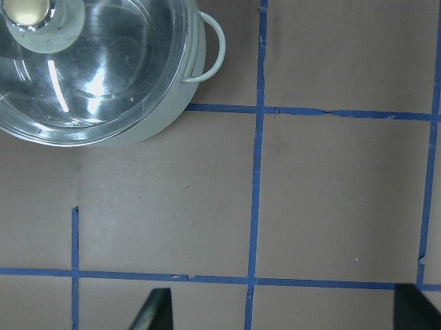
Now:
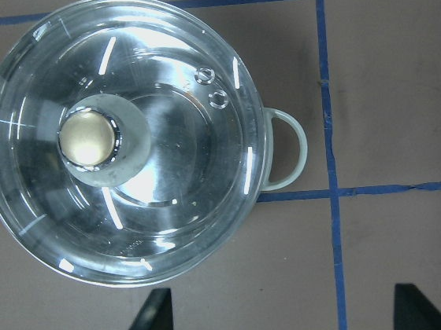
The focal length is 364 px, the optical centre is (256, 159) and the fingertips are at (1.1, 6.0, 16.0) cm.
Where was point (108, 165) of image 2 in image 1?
[42, 27]
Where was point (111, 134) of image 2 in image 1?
[47, 1]
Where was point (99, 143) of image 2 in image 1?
[36, 6]
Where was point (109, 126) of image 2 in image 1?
out of view
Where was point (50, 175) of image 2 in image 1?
out of view
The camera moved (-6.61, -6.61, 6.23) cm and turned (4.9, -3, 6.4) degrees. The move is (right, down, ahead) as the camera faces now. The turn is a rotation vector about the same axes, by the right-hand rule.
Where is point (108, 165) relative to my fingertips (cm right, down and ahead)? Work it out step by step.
Match in image 1: (42, 27)
Lens distortion: small
With the camera's turn undone = (42, 27) rotated by (-4.9, 3, -6.4) degrees = (61, 87)
Shift in y = 87 - 165 = -78 px
Pixels from centre = 87 - 159 = -72 px
Depth = (focal length · move down - pixels from centre · move ahead) / shift = (364 · (-6.61) - (-72) · 6.23) / (-78) = (-2406.04 - (-448.56)) / (-78) = -1957.48 / (-78) = 25.1 cm
Right of the camera = (x - centre x) · depth / focal length = (108 - 256) · 25.1 / 364 = -10.2 cm
Down from the camera = (y - centre y) · depth / focal length = (165 - 159) · 25.1 / 364 = 0.4 cm
Offset = (right, down, depth) - fingertips = (-10.2, 0.4, 25.1) - (1.1, 6.0, 16.0) = (-11.3, -5.6, 9.1) cm
Is that point where the fingertips would close? no
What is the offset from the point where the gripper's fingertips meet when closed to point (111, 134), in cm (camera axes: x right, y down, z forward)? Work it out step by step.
Match in image 1: (47, 1)
Lens distortion: small
With the camera's turn undone = (47, 1) rotated by (-4.9, 3, -6.4) degrees = (64, 62)
Shift in y = 62 - 134 = -72 px
Pixels from centre = 62 - 159 = -97 px
Depth = (focal length · move down - pixels from centre · move ahead) / shift = (364 · (-6.61) - (-97) · 6.23) / (-72) = (-2406.04 - (-604.31)) / (-72) = -1801.73 / (-72) = 25.0 cm
Right of the camera = (x - centre x) · depth / focal length = (111 - 256) · 25.0 / 364 = -10.0 cm
Down from the camera = (y - centre y) · depth / focal length = (134 - 159) · 25.0 / 364 = -1.7 cm
Offset = (right, down, depth) - fingertips = (-10.0, -1.7, 25.0) - (1.1, 6.0, 16.0) = (-11.1, -7.7, 9.0) cm
Is that point where the fingertips would close? no
